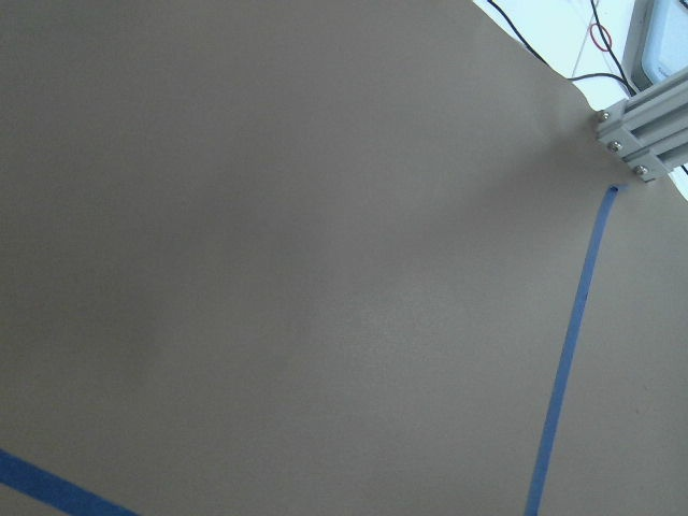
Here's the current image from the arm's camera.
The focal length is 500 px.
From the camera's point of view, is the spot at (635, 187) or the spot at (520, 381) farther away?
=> the spot at (635, 187)
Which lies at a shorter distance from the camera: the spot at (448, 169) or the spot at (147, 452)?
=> the spot at (147, 452)
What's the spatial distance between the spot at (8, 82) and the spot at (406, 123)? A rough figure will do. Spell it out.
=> twenty-two centimetres
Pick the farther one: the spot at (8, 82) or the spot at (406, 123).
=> the spot at (406, 123)
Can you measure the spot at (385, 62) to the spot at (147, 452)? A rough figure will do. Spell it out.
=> twenty-seven centimetres
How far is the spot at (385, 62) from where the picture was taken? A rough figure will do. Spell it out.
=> thirty-three centimetres
